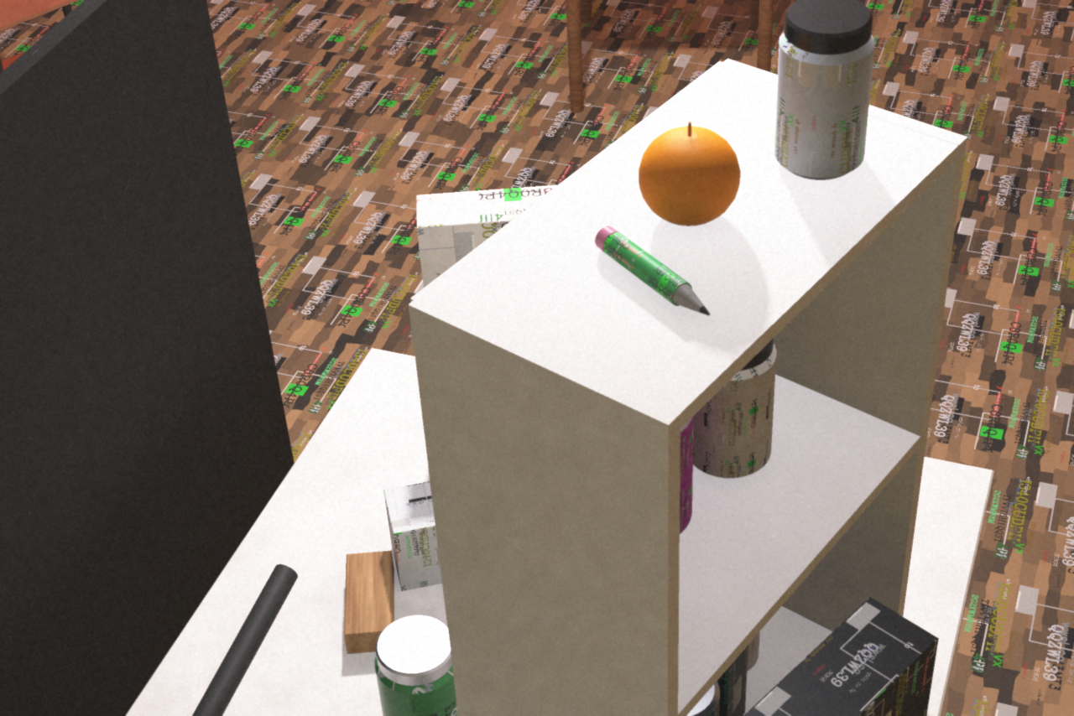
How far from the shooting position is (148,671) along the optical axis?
71.71 inches

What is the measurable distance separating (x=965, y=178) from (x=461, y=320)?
7.917ft

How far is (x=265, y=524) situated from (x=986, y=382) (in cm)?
151.1

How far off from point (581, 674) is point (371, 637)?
42.3 cm

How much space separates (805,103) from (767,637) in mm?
601

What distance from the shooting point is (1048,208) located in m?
3.173

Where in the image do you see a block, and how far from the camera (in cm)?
(367,599), 156.5 cm

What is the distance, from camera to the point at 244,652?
1417 mm

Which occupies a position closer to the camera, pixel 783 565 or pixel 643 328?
pixel 643 328

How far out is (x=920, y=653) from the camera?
4.140ft

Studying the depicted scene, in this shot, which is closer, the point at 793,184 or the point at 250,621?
the point at 793,184

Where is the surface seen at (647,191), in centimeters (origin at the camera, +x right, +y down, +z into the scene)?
(7.0, -10.5, 107.7)

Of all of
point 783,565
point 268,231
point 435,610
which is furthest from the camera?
point 268,231

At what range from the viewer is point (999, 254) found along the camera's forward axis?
307.0 cm

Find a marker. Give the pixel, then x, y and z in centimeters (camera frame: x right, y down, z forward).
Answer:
(648, 269), at (6.8, -5.4, 104.1)

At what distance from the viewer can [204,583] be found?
1909mm

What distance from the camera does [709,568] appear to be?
1231 mm

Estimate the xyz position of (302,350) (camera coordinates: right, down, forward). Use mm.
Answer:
(-407, -14, 2953)

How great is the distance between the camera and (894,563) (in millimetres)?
1426
